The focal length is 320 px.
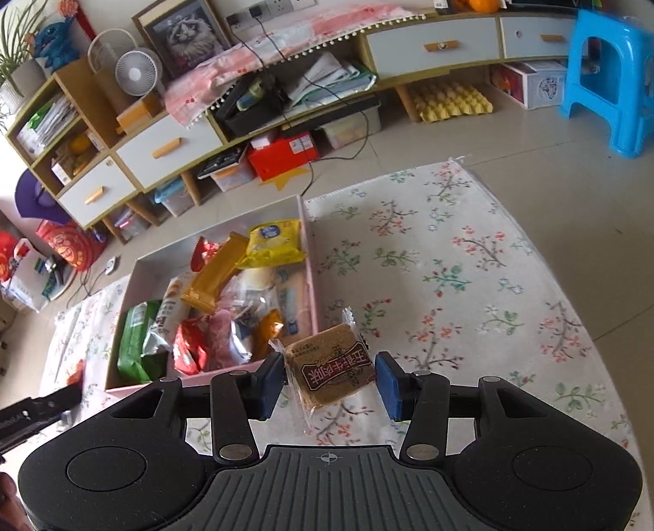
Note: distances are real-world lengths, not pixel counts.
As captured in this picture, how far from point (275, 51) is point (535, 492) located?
101.6 centimetres

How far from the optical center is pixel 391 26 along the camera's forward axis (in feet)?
2.407

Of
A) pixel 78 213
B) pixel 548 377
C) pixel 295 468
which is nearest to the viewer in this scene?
pixel 295 468

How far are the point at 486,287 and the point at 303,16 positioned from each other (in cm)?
111.1

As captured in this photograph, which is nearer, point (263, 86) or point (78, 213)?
point (263, 86)

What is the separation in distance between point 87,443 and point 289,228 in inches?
11.34

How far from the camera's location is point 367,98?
0.934 m

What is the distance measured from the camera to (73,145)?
3.041 feet

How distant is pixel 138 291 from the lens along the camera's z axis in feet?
1.205

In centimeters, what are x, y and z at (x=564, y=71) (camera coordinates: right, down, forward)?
(87.9, -74.2, 77.3)

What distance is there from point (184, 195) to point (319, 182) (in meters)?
0.546

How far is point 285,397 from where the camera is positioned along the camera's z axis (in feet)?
0.833

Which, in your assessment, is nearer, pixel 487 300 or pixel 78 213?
pixel 487 300

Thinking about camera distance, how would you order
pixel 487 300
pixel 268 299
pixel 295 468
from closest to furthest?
1. pixel 295 468
2. pixel 487 300
3. pixel 268 299

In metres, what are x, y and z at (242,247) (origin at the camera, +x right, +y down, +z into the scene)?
(-0.092, -0.020, 0.341)

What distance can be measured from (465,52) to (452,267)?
36.83 inches

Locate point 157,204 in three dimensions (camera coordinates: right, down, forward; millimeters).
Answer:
(-699, -261, 1176)

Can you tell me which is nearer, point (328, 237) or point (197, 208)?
point (328, 237)

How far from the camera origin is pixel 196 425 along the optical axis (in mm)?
258

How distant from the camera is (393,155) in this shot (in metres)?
0.950

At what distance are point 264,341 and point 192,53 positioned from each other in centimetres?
115.6

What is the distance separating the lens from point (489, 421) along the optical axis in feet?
0.206

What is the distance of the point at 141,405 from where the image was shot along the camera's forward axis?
0.070 metres
